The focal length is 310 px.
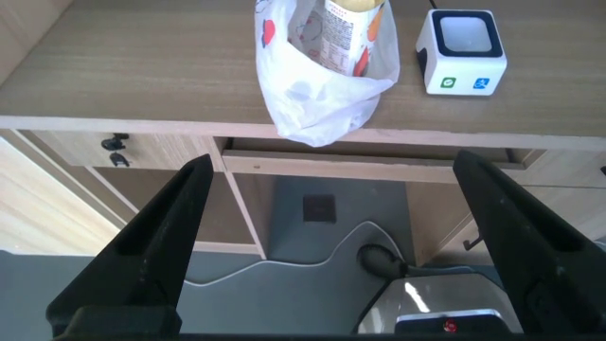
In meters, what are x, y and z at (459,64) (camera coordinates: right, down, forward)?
(0.200, -0.143, 0.390)

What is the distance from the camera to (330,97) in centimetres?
33.5

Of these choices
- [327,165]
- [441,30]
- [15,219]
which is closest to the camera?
[441,30]

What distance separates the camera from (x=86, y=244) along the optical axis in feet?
2.839

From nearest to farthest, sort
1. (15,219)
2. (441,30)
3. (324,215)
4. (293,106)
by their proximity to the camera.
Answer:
(293,106) → (441,30) → (15,219) → (324,215)

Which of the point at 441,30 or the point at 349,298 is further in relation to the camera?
the point at 349,298

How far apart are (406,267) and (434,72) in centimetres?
70.1

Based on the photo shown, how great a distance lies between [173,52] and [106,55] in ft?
0.346

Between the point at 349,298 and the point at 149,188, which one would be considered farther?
the point at 349,298

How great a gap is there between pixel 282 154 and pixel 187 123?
6.15 inches

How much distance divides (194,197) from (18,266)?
4.212 feet

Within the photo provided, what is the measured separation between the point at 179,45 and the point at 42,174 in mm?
341

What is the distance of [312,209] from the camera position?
1.078 metres

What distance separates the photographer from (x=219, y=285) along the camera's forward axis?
0.950 m

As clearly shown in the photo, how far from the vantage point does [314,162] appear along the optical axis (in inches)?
19.58

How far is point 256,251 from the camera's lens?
3.188 feet

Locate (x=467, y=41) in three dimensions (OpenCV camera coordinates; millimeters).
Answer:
(216, -178, 402)

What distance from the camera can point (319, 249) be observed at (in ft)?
3.288

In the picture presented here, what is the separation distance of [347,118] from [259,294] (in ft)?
2.384

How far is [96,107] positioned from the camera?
0.423 metres

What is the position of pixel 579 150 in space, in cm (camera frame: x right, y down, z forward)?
(38.9, -4.0, 43.1)

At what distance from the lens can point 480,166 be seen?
0.114m

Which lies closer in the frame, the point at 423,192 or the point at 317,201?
the point at 423,192
